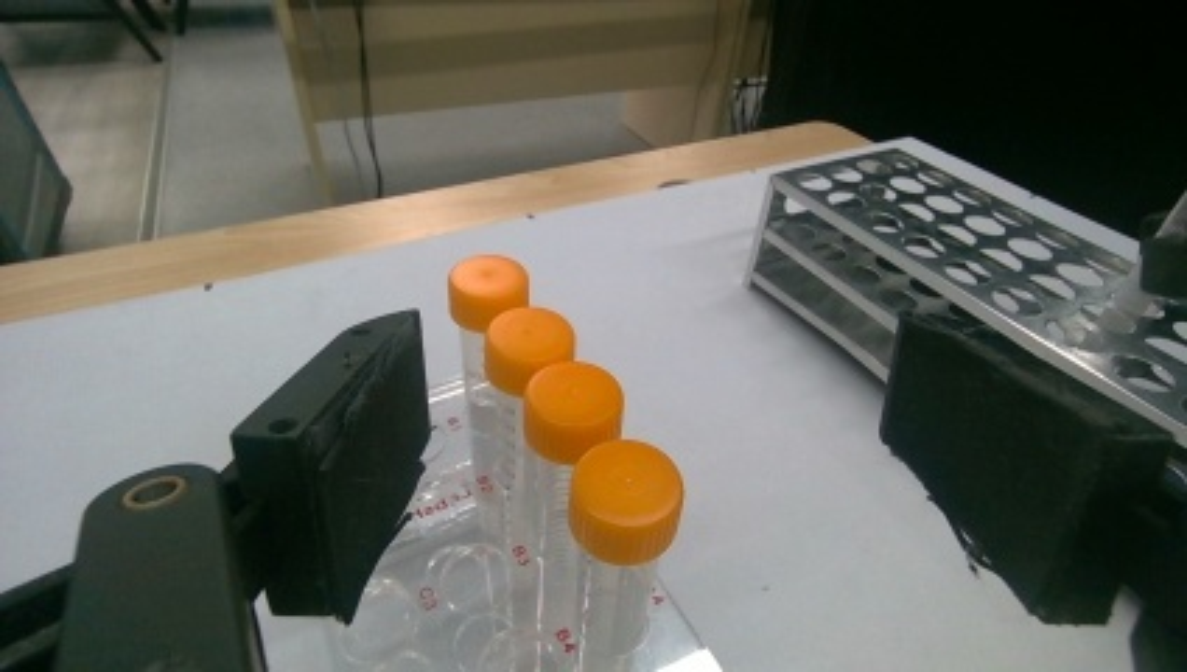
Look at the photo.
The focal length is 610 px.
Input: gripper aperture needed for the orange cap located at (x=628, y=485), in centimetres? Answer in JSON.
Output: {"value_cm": 1.9}
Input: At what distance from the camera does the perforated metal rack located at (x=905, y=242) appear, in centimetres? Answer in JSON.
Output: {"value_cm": 28.0}
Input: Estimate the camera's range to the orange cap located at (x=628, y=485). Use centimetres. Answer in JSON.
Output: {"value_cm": 10.8}
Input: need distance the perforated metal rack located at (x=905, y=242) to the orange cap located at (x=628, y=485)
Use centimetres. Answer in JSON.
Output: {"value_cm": 23.1}
